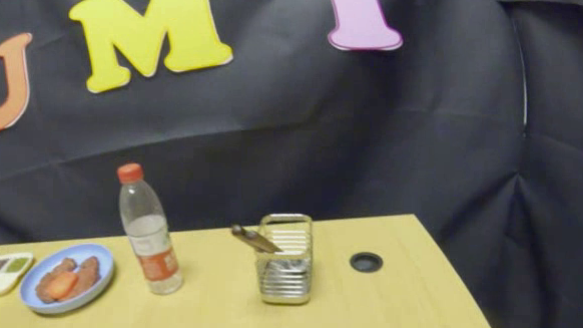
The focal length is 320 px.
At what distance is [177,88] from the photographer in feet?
2.286

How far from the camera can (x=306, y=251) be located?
43.5 centimetres

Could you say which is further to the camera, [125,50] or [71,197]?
[71,197]

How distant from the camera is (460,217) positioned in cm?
79.6

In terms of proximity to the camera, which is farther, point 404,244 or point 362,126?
point 362,126

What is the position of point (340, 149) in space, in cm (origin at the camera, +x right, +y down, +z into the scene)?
(11.5, -4.1, 76.6)

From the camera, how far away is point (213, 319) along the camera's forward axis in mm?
391

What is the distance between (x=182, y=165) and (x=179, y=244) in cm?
22.4

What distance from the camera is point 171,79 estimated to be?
690 millimetres

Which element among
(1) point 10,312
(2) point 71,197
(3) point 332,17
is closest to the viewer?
(1) point 10,312

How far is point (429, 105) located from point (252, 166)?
0.463 meters

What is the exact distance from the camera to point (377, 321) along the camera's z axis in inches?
14.60

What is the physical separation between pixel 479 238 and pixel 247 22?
2.806 ft

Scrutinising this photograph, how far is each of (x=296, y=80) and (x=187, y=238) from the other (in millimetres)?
464

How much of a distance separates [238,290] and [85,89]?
2.144ft

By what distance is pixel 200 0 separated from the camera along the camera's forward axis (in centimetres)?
63.3

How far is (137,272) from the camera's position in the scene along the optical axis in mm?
523

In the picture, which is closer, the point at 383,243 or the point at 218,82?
the point at 383,243

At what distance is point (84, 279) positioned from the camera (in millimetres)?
467

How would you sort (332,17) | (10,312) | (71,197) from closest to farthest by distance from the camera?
(10,312) < (332,17) < (71,197)

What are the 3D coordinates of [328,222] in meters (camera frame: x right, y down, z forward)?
(0.079, 0.138, 0.674)

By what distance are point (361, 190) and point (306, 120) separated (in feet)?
0.788

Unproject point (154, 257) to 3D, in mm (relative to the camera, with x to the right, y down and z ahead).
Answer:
(-204, 155, 432)
